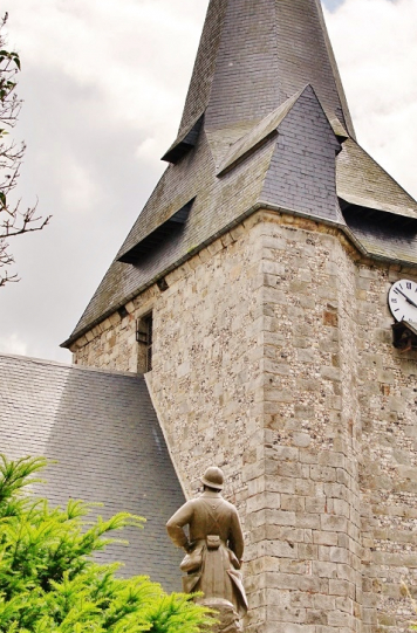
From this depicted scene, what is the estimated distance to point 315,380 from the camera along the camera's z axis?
15.3 m

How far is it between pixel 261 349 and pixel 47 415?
4.14m

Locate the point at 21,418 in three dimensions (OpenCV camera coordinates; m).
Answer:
(-2.75, 1.50, 17.47)

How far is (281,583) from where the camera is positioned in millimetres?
13943

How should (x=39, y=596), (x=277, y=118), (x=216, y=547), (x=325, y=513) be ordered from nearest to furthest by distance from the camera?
1. (x=39, y=596)
2. (x=216, y=547)
3. (x=325, y=513)
4. (x=277, y=118)

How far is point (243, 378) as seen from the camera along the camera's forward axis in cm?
1561

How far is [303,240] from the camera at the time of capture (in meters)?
16.2

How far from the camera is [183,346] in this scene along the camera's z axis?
17.7m

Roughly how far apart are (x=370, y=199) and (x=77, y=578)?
12.8 metres

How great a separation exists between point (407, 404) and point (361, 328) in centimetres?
131

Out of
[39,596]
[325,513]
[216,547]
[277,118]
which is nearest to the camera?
[39,596]

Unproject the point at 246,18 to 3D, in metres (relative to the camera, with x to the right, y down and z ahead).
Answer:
(0.70, -5.43, 21.26)

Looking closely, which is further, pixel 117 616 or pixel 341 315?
pixel 341 315

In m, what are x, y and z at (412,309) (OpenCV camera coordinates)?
(3.16, -0.11, 17.92)

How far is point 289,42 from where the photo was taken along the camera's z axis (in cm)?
2078

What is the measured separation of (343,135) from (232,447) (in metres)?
7.13

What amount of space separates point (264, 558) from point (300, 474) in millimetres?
1229

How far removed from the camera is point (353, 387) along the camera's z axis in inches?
639

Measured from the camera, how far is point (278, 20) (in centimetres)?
2094

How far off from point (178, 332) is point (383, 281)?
128 inches

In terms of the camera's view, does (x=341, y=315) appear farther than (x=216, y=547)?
Yes

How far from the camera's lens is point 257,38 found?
20.8 meters

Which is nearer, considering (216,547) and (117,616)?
(117,616)
